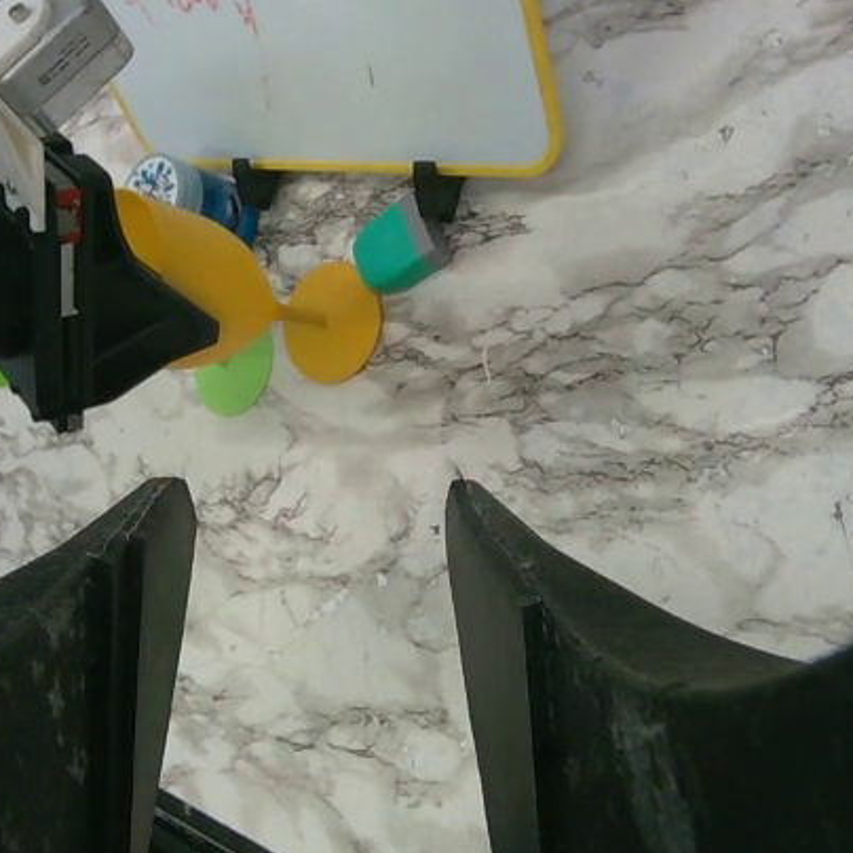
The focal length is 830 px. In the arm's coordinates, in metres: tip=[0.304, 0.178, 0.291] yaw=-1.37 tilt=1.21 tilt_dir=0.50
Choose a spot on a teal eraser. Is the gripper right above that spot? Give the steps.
Teal eraser: at (404, 250)
Where the gripper would land: (734, 551)
Gap right in the image ≈ -0.147 m
Gap up in the image ≈ 0.172 m
Image right, in the arm's axes = (cos(yaw), sin(yaw)) = (cos(-1.37), sin(-1.37)) = (0.199, -0.980)
Image up, in the arm's axes = (-sin(yaw), cos(yaw)) = (0.980, 0.199)
Move = gap right × image right + gap up × image up = -0.147 × (0.199, -0.980) + 0.172 × (0.980, 0.199) = (0.139, 0.178) m
New position = tip + move = (0.304, 0.178) + (0.139, 0.178) = (0.443, 0.356) m
Distance to move = √(0.139² + 0.178²) = 0.226 m
Lined up (within 0.02 m)? 0.226 ≥ 0.02, so no
